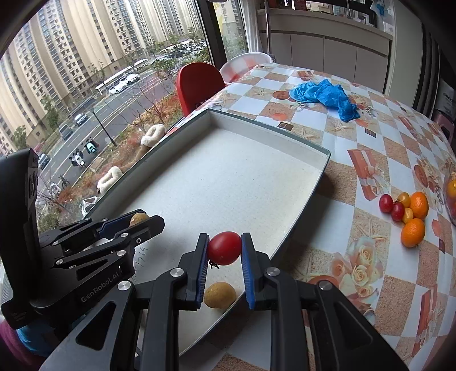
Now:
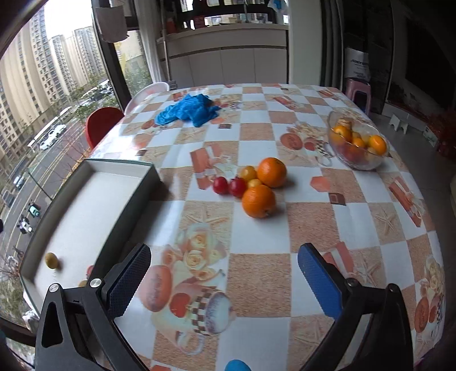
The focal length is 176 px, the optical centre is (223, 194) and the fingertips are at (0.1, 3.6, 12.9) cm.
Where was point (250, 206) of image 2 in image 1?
[411, 236]
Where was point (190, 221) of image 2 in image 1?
[360, 232]
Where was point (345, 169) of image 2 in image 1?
[448, 220]
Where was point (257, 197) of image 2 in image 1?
[418, 231]
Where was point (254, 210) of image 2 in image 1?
[410, 241]
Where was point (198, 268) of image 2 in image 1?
[362, 285]
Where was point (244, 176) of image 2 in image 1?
[402, 202]
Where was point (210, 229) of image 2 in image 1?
[375, 246]
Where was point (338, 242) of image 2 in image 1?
[435, 283]
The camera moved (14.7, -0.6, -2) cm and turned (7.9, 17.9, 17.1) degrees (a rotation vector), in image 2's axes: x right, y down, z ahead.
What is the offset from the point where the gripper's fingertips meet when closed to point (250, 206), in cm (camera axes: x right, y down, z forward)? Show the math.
Same point in image 1: (411, 236)
Lens distortion: too large to triangulate
Depth ≈ 17.8 cm
Right of the camera = (x - centre x) × depth / focal length = (250 - 223) × 17.8 / 176 = 2.7 cm
Down from the camera = (y - centre y) × depth / focal length = (206 - 194) × 17.8 / 176 = 1.2 cm
Offset = (right, down, depth) - fingertips = (2.7, 1.2, 17.8) - (0.1, 3.6, 12.9) = (2.6, -2.4, 4.9) cm
Between the fingers? no
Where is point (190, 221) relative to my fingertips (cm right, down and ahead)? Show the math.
Same point in image 1: (360, 232)
Lens distortion: too large to triangulate
Depth ≈ 20.3 cm
Right of the camera = (x - centre x) × depth / focal length = (190 - 223) × 20.3 / 176 = -3.8 cm
Down from the camera = (y - centre y) × depth / focal length = (221 - 194) × 20.3 / 176 = 3.1 cm
Offset = (right, down, depth) - fingertips = (-3.8, 3.1, 20.3) - (0.1, 3.6, 12.9) = (-3.9, -0.5, 7.4) cm
Between the fingers? no
